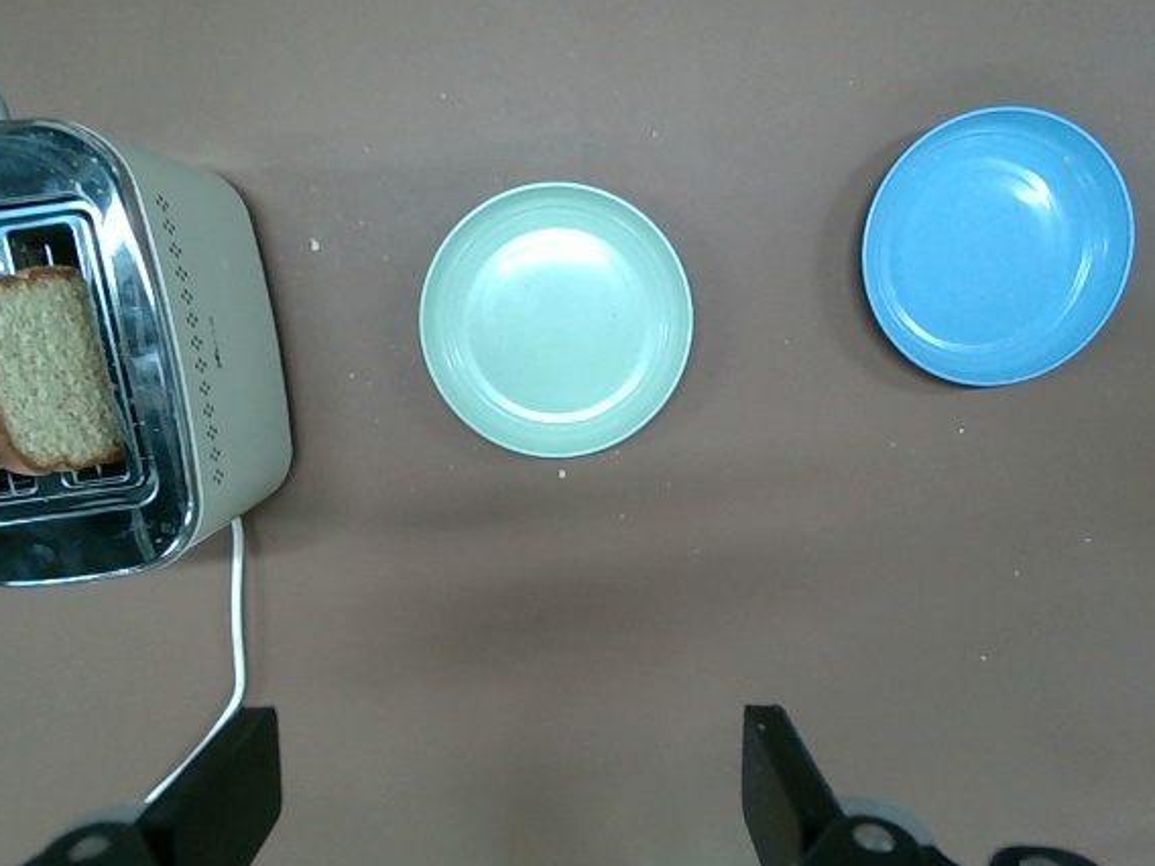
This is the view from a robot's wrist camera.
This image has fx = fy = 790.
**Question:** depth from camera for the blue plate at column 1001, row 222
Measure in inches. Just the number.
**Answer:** 22.7

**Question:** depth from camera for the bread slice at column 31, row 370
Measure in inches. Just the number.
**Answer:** 15.5

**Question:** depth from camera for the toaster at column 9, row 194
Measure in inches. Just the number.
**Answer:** 15.9

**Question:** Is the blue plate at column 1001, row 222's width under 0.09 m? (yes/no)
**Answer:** no

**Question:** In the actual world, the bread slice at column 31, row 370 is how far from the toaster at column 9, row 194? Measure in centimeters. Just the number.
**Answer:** 9.4

